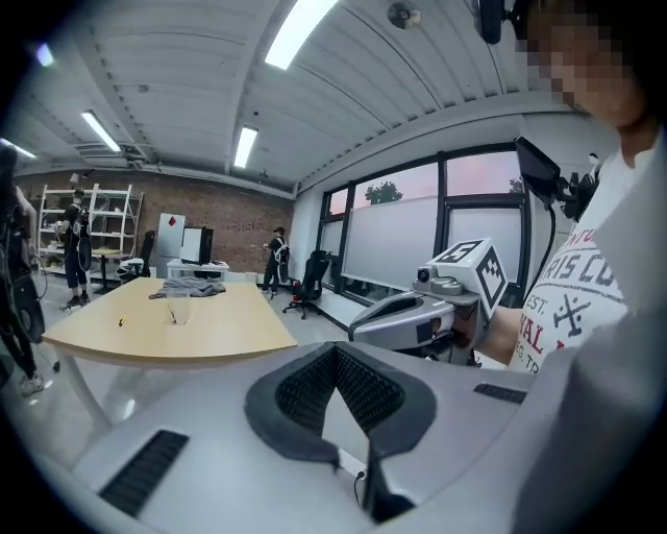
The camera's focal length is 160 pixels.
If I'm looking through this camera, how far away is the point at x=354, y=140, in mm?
2081 mm
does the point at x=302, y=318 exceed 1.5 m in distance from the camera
yes
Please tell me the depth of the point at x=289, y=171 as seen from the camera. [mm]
3301 mm
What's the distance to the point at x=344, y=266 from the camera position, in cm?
303.3 cm
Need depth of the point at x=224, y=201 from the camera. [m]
3.292 m
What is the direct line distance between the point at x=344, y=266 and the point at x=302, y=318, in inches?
48.9 in
